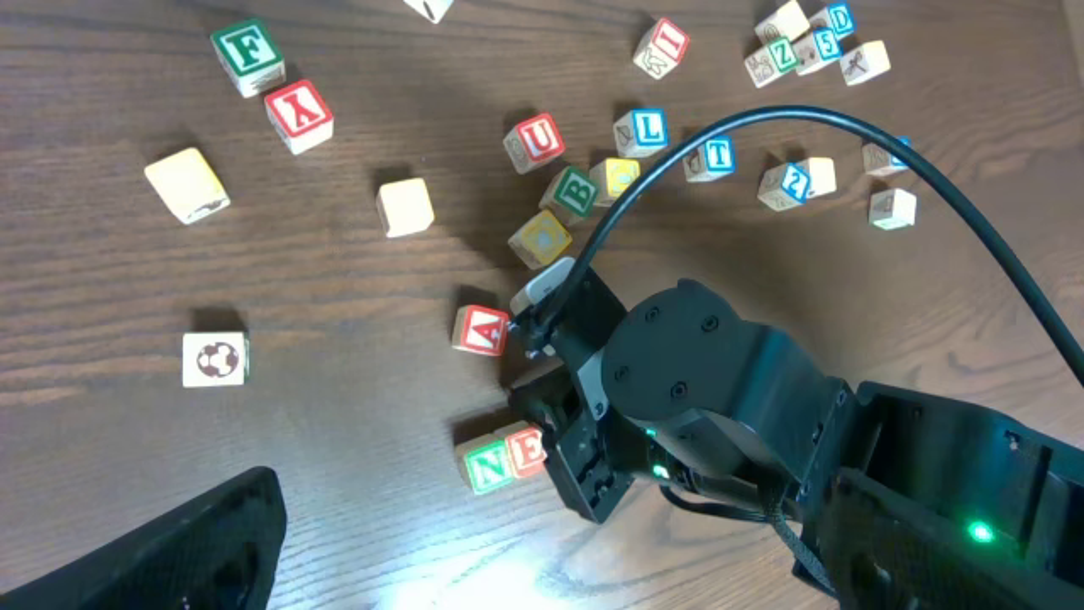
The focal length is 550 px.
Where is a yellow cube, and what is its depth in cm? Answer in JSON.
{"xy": [539, 239], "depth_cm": 39.8}
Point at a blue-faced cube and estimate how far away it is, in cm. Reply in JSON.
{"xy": [713, 160], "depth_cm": 46.1}
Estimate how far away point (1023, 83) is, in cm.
69.9
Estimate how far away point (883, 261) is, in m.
0.576
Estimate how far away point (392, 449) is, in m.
0.378
